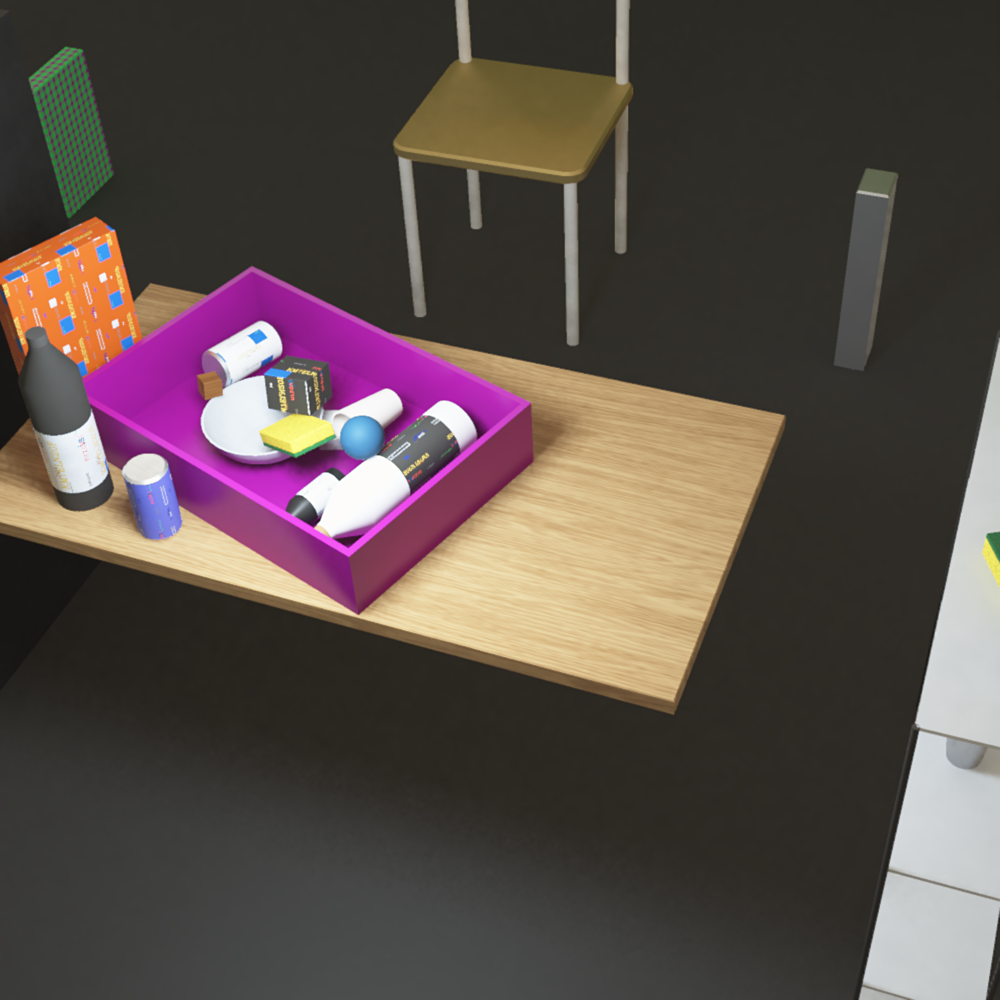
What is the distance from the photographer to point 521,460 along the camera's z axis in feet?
7.91

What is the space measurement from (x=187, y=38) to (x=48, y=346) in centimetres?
282.3

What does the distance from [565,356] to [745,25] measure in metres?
1.64

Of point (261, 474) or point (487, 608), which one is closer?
point (487, 608)

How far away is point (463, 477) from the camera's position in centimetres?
229.7

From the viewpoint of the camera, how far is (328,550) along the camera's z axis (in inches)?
85.59

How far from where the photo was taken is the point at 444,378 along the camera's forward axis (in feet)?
8.04

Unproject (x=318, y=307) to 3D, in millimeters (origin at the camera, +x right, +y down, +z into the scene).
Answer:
(-296, -314, 2569)

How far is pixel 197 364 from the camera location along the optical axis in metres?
2.63

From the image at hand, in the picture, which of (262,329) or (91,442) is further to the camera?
(262,329)

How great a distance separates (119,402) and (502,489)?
64.0 cm

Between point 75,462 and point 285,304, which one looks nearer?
point 75,462

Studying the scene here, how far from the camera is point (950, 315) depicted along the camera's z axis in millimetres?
3635

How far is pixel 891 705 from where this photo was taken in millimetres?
2830

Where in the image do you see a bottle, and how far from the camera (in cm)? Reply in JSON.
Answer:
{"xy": [397, 471], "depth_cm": 232.1}

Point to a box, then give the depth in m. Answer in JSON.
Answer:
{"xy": [298, 385], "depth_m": 2.387}

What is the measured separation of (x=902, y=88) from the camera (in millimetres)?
4377

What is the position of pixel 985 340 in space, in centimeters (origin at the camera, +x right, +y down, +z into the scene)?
(109.9, -36.1, 356.4)

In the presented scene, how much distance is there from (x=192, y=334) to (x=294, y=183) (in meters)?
1.68
